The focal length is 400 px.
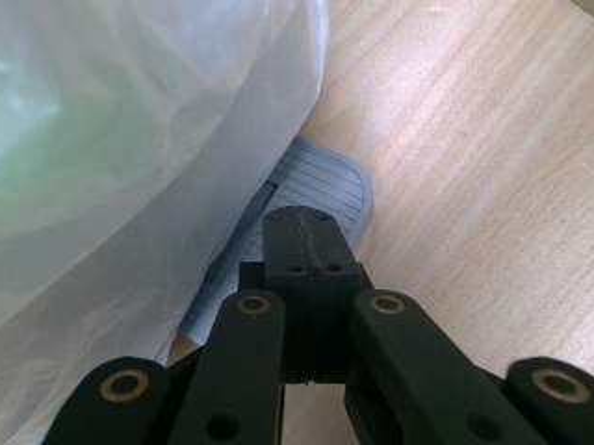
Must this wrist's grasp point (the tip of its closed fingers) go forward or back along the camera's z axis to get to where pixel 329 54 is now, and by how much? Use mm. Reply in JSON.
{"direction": "forward", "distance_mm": 35}

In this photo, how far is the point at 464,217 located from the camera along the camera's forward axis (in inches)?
4.58

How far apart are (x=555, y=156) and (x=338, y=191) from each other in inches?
2.30

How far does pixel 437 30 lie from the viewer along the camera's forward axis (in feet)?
0.450

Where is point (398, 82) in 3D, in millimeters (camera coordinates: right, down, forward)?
(33, -46, 136)

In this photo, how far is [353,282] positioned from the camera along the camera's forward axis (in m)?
0.074

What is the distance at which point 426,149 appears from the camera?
12.6 centimetres

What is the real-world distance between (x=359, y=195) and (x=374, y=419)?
7.1cm

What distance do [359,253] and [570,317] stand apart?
5.3cm

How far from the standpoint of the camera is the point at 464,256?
0.113 m

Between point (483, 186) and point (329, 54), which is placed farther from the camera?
point (329, 54)

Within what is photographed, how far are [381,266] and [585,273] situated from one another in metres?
0.048

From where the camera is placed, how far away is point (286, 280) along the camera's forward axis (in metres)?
0.074

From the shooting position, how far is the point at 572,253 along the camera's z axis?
0.105 meters

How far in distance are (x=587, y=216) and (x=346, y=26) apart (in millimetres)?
100

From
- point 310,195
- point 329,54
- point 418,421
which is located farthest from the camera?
point 329,54

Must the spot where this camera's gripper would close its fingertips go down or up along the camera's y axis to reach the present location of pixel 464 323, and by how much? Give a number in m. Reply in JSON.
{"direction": "down", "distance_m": 0.019}

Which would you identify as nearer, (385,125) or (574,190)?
(574,190)

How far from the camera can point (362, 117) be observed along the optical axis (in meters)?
0.137

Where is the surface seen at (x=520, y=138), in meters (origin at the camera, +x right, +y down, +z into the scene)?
(0.062, -0.024, 0.118)

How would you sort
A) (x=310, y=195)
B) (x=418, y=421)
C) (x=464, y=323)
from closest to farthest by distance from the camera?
1. (x=418, y=421)
2. (x=464, y=323)
3. (x=310, y=195)

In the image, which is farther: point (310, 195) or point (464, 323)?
point (310, 195)

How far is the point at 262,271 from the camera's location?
0.083m

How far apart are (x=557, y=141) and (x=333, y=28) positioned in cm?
8.5

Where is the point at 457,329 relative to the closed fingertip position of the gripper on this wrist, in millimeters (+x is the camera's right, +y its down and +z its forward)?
(41, 20, -6)

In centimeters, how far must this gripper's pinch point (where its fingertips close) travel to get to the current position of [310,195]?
2.2

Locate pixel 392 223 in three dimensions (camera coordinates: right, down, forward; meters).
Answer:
(0.028, 0.000, 0.122)
